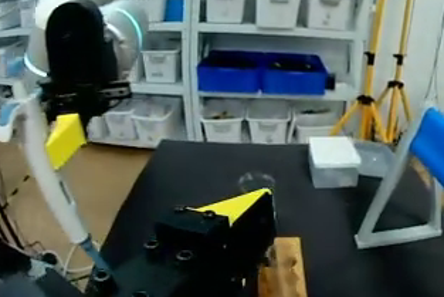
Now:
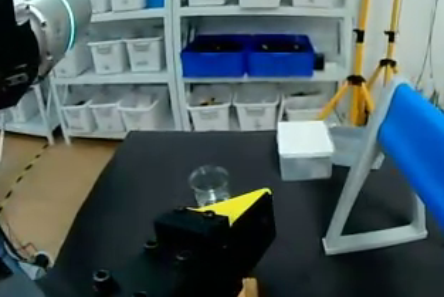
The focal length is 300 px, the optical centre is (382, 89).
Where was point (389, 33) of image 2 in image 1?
[397, 56]
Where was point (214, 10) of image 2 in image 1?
[232, 28]
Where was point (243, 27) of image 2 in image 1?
[256, 45]
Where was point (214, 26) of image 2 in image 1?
[229, 42]
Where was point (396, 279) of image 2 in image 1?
[417, 268]
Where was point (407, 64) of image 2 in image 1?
[414, 86]
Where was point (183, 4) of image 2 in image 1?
[201, 20]
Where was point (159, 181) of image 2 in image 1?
[198, 186]
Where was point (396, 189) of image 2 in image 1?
[415, 195]
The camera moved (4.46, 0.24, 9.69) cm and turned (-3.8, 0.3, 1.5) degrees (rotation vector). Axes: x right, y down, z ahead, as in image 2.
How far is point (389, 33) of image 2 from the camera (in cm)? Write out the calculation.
Same point in image 1: (397, 56)
Lens distortion: small
With the camera's turn undone = (397, 56) rotated by (3.8, -0.3, -1.5) degrees = (394, 35)
Shift in x = 394 - 389 = 5 px, too small to triangulate
Depth ≈ 201.3 cm
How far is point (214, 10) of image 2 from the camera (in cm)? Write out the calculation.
Same point in image 1: (232, 28)
Lens distortion: too large to triangulate
Depth ≈ 153.0 cm
